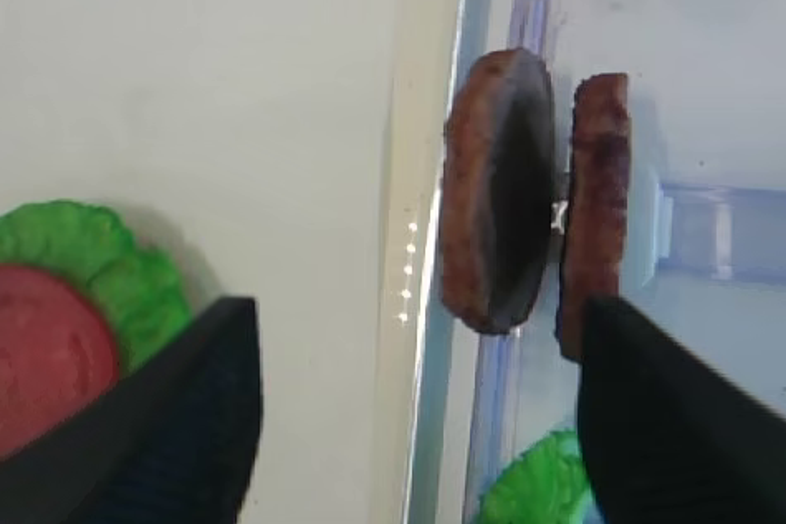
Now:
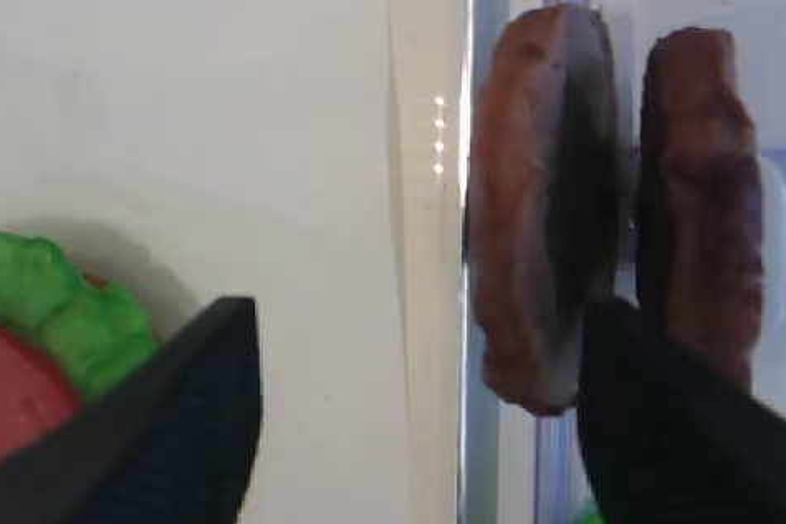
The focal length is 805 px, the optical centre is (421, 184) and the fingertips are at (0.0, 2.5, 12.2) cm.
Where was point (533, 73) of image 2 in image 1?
[492, 82]
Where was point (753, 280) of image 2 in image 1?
[620, 212]
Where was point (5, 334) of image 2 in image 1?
[62, 284]
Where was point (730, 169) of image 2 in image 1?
[611, 142]
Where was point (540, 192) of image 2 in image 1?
[490, 158]
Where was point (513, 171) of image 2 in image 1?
[473, 139]
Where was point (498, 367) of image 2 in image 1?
[451, 283]
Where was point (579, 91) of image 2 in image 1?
[524, 111]
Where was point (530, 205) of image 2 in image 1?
[483, 164]
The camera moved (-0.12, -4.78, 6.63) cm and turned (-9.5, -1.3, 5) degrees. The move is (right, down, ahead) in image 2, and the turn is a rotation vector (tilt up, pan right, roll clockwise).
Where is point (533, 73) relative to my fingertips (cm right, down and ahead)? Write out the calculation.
In image 1: (492, 82)
Lens distortion: small
Without the rotation = (492, 82) rotated by (9.5, 1.3, -5) degrees = (498, -65)
Parallax in y = -65 - 73 = -138 px
Pixels from centre = -65 - 184 = -249 px
Depth = (focal length · move down - pixels from centre · move ahead) / parallax = (805 · (-4.78) - (-249) · 6.63) / (-138) = (-3847.9 - (-1650.87)) / (-138) = -2197.03 / (-138) = 15.9 cm
Right of the camera = (x - centre x) · depth / focal length = (533 - 421) · 15.9 / 805 = 2.2 cm
Down from the camera = (y - centre y) · depth / focal length = (73 - 184) · 15.9 / 805 = -2.2 cm
Offset = (right, down, depth) - fingertips = (2.2, -2.2, 15.9) - (0.0, 2.5, 12.2) = (2.2, -4.7, 3.7) cm
Would closing now pinch that exact spot? no
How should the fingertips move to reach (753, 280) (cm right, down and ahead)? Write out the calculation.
In image 1: (620, 212)
Lens distortion: small
Without the rotation = (620, 212) rotated by (9.5, 1.3, -5) degrees = (637, 59)
Parallax in y = 59 - 280 = -221 px
Pixels from centre = 59 - 184 = -125 px
Depth = (focal length · move down - pixels from centre · move ahead) / parallax = (805 · (-4.78) - (-125) · 6.63) / (-221) = (-3847.9 - (-828.75)) / (-221) = -3019.15 / (-221) = 13.7 cm
Right of the camera = (x - centre x) · depth / focal length = (753 - 421) · 13.7 / 805 = 5.7 cm
Down from the camera = (y - centre y) · depth / focal length = (280 - 184) · 13.7 / 805 = 1.6 cm
Offset = (right, down, depth) - fingertips = (5.7, 1.6, 13.7) - (0.0, 2.5, 12.2) = (5.7, -0.9, 1.5) cm
Would closing now pinch that exact spot? no
